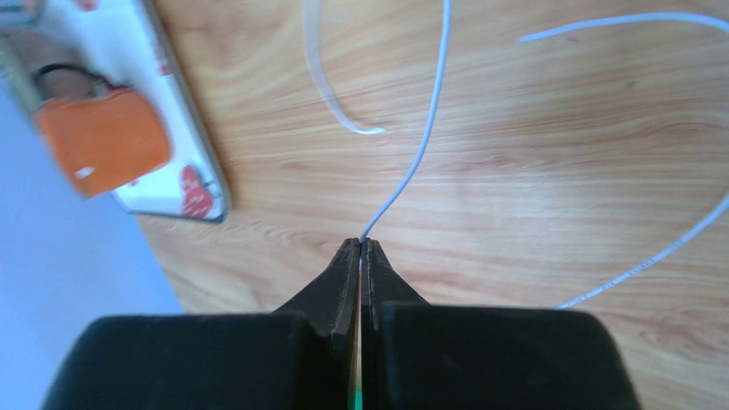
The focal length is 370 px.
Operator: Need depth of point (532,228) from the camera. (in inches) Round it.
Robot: Approx. 7 inches
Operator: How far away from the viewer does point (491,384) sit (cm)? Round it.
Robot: Approx. 3 centimeters
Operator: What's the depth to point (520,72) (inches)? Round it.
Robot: Approx. 6 inches
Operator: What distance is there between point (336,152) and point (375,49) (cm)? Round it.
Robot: Approx. 7 centimeters
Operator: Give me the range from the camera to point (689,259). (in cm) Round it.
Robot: Approx. 14 centimeters
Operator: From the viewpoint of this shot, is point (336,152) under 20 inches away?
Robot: Yes
